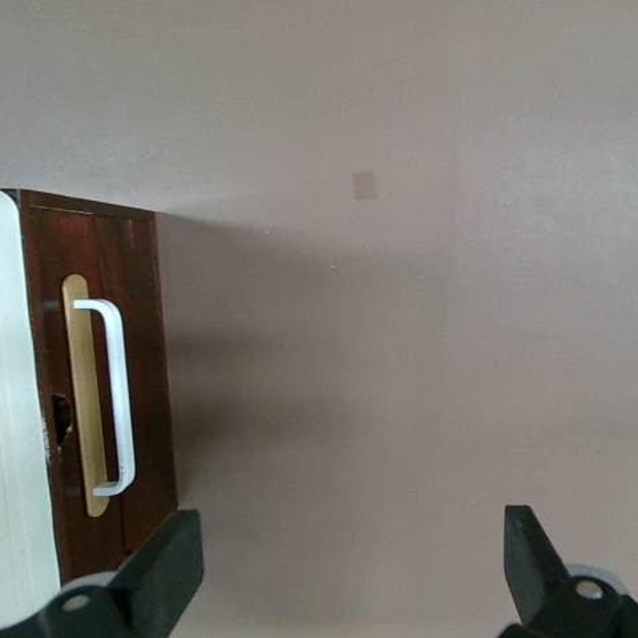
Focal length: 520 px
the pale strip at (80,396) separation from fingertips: 35.4cm
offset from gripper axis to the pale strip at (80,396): 24.0cm left, then 4.9cm down
